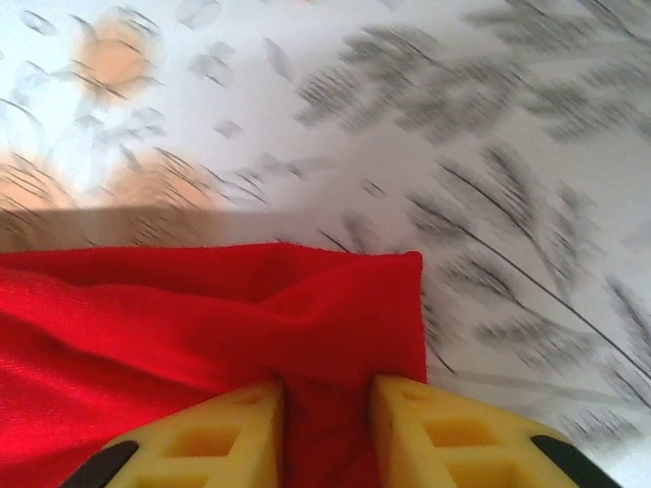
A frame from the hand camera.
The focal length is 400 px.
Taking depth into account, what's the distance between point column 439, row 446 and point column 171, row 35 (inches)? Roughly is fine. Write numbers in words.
four inches
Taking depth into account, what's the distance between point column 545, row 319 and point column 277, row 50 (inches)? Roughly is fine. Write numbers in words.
three inches
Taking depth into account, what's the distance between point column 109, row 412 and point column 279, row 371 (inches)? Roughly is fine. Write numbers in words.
two inches
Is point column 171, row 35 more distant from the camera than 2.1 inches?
yep
